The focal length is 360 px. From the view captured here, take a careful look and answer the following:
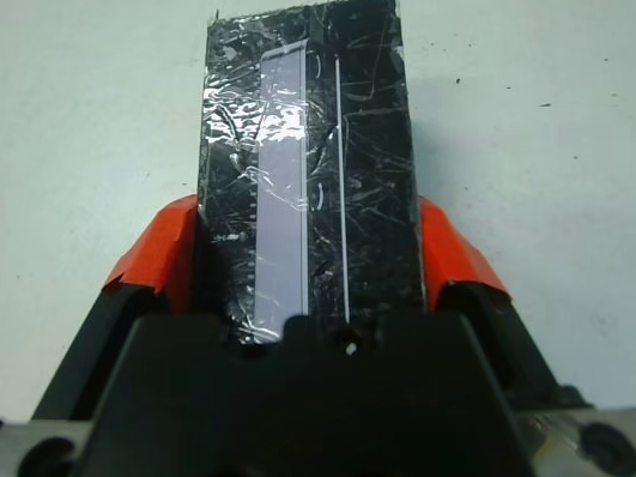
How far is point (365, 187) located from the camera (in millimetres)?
103

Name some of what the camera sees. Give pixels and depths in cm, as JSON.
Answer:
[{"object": "glossy black slab", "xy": [310, 155], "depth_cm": 10.8}]

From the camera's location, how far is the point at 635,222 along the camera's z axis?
0.131 metres

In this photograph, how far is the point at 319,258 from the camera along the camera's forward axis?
0.100 metres

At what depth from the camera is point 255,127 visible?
4.43 inches

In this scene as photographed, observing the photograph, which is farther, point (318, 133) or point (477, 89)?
point (477, 89)

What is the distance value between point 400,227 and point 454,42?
0.395 feet

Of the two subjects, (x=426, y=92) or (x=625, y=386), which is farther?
(x=426, y=92)

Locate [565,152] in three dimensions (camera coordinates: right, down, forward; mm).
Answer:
(96, -33, 143)

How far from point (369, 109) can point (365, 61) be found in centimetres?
1.7

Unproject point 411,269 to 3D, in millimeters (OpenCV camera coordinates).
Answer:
(24, 8, 96)

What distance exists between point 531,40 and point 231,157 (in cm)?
15.0

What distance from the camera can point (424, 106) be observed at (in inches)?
6.33

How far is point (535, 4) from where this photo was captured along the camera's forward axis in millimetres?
175

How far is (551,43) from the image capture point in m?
0.165

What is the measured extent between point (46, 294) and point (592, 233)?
218mm

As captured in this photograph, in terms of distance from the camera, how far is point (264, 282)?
0.330 feet
